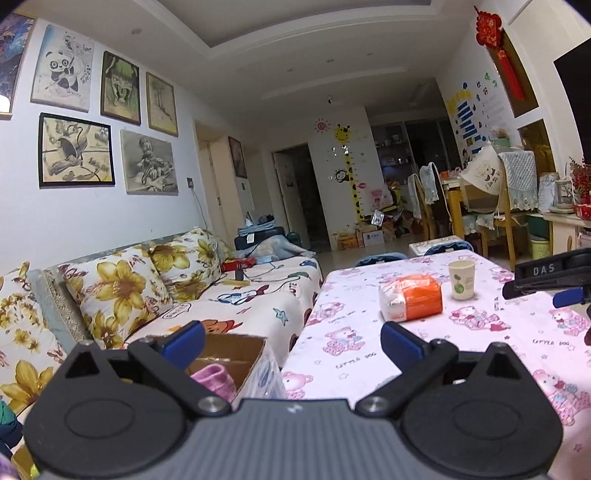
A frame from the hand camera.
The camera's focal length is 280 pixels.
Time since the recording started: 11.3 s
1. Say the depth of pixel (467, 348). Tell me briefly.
The camera is 304 millimetres from pixel (467, 348).
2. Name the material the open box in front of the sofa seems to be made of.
Cardboard
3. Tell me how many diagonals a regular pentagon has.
A regular pentagon has five diagonals.
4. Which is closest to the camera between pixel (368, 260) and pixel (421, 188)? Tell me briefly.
Pixel (368, 260) sits closer.
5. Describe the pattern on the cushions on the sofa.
Yellow flowers with leaves
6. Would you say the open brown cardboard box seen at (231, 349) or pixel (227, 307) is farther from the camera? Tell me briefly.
Pixel (227, 307) is further.
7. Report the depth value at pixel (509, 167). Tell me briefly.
The depth is 1182 millimetres.
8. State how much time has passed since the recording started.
11.3 s
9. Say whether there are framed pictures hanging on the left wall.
Yes, there are.
